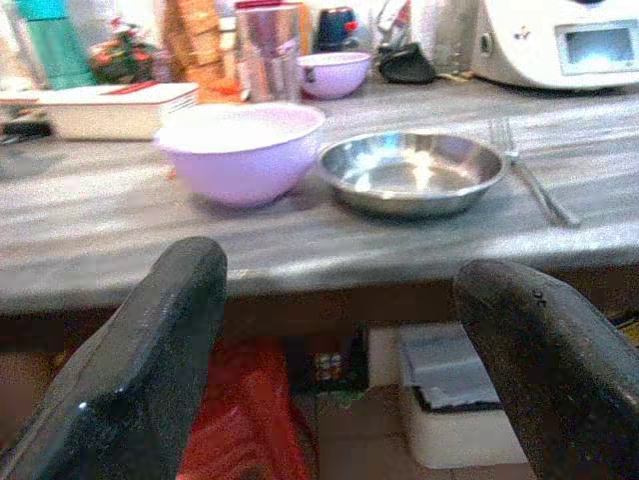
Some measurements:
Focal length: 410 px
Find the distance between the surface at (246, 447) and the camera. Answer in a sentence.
Looking through the camera, the surface at (246, 447) is about 20.9 inches away.
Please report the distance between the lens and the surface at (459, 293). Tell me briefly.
The camera depth at the surface at (459, 293) is 4.1 inches.
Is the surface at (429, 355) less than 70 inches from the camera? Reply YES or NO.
YES
